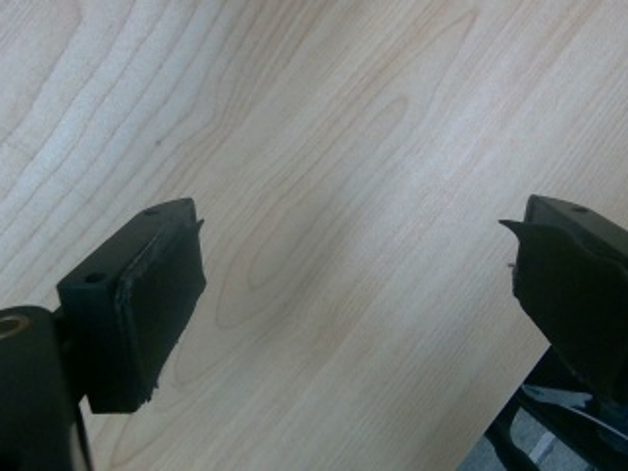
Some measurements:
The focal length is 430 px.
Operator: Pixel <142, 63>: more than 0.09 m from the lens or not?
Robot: Yes.
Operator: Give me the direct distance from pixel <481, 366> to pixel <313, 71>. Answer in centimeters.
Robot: 15.2 cm.
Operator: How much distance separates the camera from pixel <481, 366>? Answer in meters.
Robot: 0.194 m.
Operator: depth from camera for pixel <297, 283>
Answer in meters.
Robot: 0.184 m.
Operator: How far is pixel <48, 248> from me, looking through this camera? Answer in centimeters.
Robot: 17.5 cm.
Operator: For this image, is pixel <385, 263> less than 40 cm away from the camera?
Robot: Yes.
